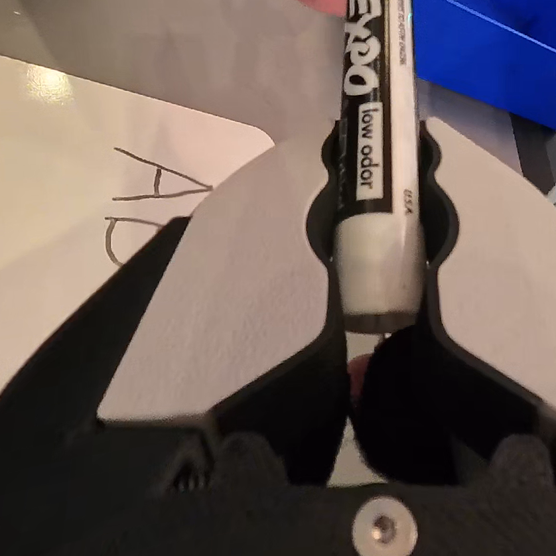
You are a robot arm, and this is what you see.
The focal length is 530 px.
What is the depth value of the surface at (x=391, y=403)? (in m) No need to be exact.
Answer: It's roughly 0.11 m from the lens.
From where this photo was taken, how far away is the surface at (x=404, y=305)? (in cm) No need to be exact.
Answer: Roughly 9 cm.
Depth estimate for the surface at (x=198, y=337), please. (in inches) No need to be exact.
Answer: Looks like 3 in.
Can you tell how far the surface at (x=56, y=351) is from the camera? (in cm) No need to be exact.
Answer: About 8 cm.
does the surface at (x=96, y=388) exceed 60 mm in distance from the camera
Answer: Yes.
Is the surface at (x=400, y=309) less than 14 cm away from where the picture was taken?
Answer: Yes.
